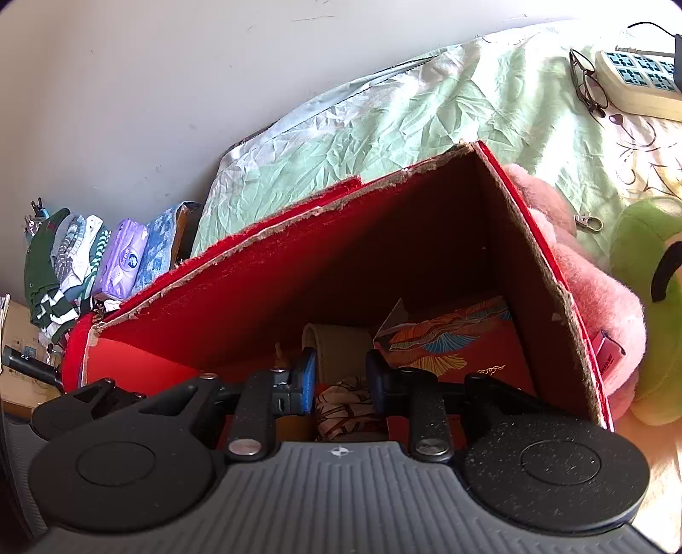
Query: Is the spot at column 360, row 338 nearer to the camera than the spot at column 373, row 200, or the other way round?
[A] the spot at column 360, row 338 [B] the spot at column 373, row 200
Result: [B]
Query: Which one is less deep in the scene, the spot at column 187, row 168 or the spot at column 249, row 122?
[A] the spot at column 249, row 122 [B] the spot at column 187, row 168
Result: [A]
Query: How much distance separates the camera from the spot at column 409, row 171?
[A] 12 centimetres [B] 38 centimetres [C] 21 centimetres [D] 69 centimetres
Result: [A]
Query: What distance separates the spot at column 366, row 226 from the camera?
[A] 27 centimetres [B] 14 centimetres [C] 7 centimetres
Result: [B]
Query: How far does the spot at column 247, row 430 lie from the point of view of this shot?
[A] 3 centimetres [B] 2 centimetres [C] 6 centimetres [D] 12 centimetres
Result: [C]
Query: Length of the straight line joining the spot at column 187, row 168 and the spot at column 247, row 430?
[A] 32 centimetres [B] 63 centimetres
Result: [B]
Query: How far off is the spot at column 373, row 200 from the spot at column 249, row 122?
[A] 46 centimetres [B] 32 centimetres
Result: [A]
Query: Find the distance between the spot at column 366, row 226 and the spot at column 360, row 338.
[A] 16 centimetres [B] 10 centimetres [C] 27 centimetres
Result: [B]
